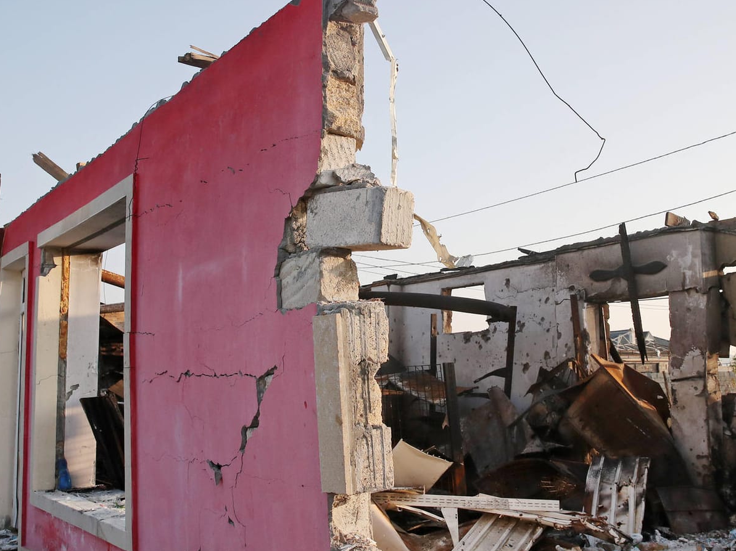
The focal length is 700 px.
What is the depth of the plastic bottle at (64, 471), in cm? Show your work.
Endpoints: (64, 456), (64, 491)
True size ≈ 27.8 cm
Apparent size = 491 − 456 = 35 px
Distance from the camera = focal length × true size ÷ apparent size = 700 × 27.8 ÷ 35 = 556.0 cm
